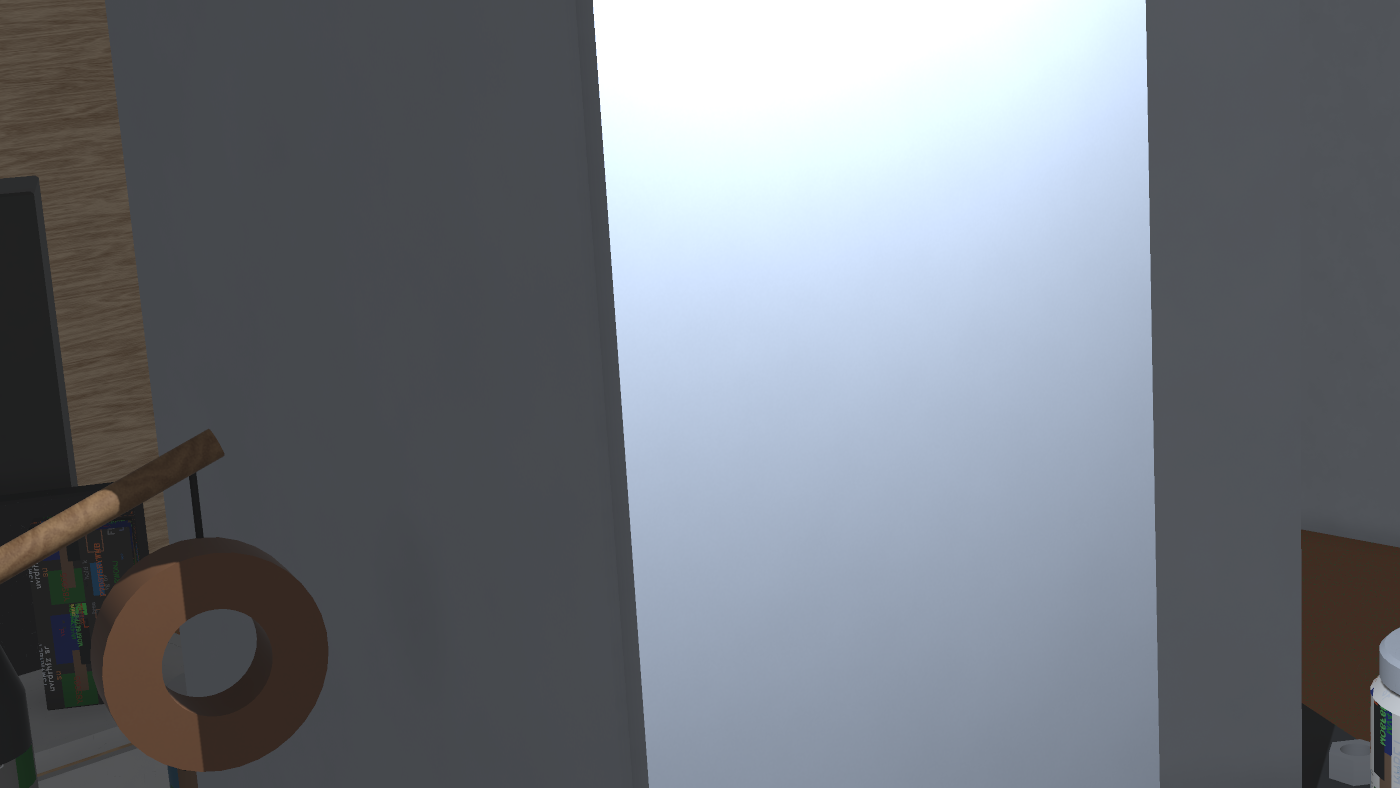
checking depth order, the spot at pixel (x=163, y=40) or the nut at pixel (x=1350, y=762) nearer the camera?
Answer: the spot at pixel (x=163, y=40)
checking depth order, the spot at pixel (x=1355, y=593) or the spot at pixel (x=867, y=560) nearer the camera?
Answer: the spot at pixel (x=867, y=560)
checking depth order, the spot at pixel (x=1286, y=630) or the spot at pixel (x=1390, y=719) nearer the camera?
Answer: the spot at pixel (x=1390, y=719)
